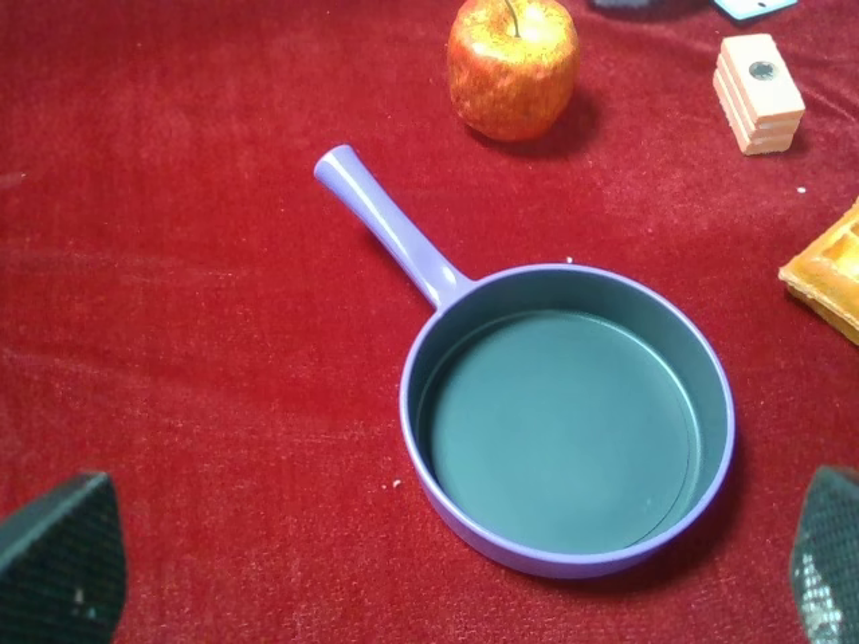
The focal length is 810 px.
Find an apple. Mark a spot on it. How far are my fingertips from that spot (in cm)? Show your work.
Where the fingertips would meet: pixel (459, 525), depth ≈ 12.4 cm
Apple: pixel (512, 47), depth ≈ 43.2 cm
Ahead = object depth − fingertip depth = 43.2 − 12.4 = 30.8 cm
Right of the fingertips ≈ 3.6 cm
Down from the fingertips ≈ -17.7 cm
Total distance = √(ahead² + right² + down²) = √(30.8² + 3.6² + (-17.7)²) = 35.7 cm
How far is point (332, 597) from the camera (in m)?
0.350
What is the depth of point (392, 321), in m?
0.421
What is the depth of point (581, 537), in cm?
35.6
